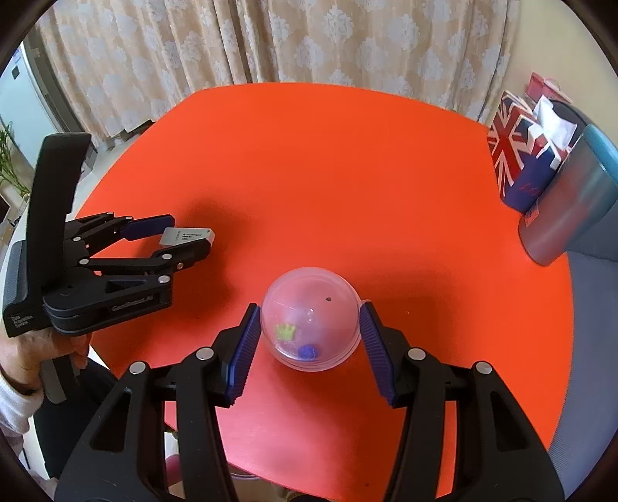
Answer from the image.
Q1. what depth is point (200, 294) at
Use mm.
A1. About 188mm

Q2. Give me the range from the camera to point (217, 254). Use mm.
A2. About 206mm

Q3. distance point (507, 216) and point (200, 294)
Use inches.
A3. About 13.1in

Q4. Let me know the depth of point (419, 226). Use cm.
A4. About 20.5cm

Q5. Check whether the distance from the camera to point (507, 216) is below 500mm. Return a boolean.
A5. True

